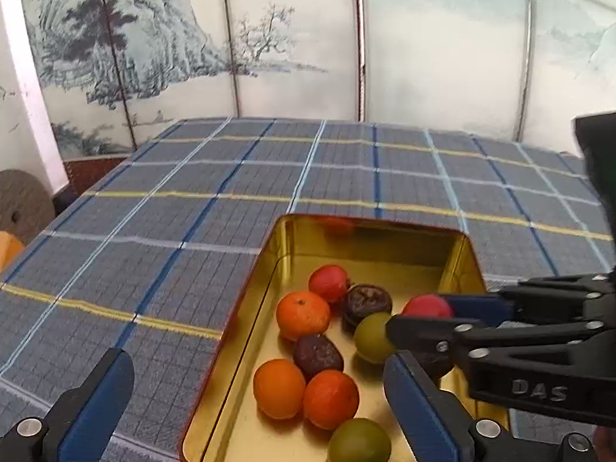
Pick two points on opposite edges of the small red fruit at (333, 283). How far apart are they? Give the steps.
True size ≈ 3.1 cm
Edges: (314, 271), (346, 292)
Size in the image = √((346 - 314)² + (292 - 271)²) = 38 px
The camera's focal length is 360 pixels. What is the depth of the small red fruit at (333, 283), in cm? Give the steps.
Depth = focal length · true size / size in the image = 360 · 3.1 / 38 = 29.4 cm
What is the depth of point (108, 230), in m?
0.428
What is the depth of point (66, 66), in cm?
126.6
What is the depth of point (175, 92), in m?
1.261
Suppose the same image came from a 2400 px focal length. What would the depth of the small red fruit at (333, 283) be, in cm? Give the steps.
Depth = focal length · true size / size in the image = 2400 · 3.1 / 38 = 195.8 cm
